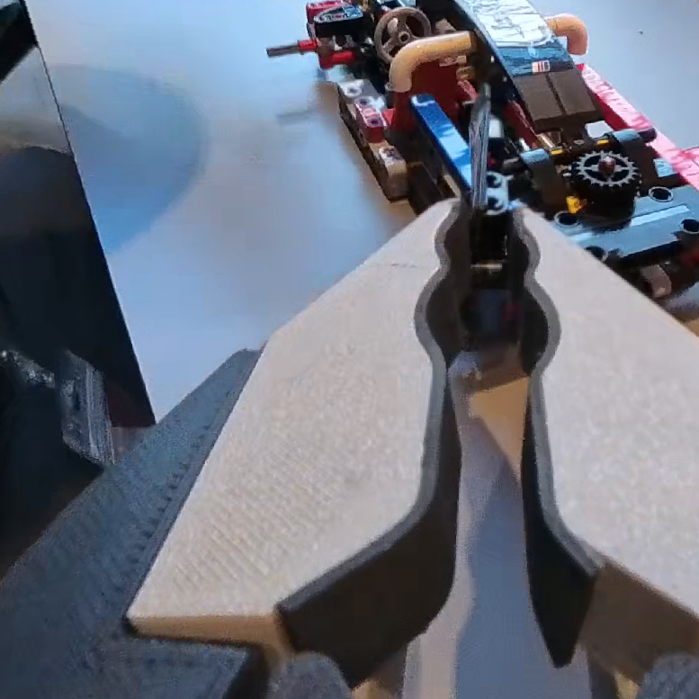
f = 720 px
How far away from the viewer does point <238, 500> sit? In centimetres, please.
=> 8.0cm.
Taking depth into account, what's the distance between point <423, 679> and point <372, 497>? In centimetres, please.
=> Close to 11.3cm.
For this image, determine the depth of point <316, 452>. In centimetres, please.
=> That's 8.4cm.
